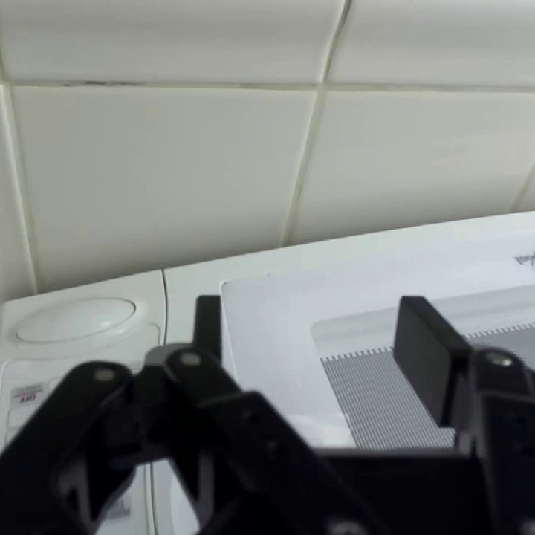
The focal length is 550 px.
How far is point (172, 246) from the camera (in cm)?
32.9
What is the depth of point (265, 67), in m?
0.262
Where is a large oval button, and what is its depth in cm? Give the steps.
Location: (76, 319)
Opposite edges: (15, 329), (136, 309)
Apparent size = √((136 - 15)² + (329 - 309)²) = 123 px
Physical size ≈ 6.5 cm
Distance = focal length · physical size / apparent size = 550 · 6.5 / 123 = 29.1 cm
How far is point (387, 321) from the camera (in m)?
0.282
